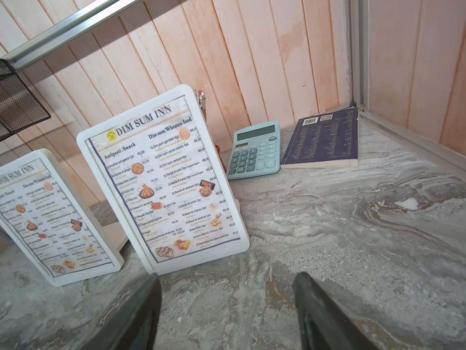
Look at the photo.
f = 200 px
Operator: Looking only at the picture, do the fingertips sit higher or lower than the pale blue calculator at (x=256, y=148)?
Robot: lower
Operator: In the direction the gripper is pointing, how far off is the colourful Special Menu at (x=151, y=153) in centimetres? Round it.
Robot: 18
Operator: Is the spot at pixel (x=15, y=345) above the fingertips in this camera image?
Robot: no
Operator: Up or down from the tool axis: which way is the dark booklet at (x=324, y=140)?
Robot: down
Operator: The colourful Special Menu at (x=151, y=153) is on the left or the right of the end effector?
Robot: left
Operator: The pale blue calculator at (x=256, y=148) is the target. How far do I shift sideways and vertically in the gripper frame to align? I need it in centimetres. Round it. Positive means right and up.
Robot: +6, -7
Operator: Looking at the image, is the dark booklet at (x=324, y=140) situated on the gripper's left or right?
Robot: right
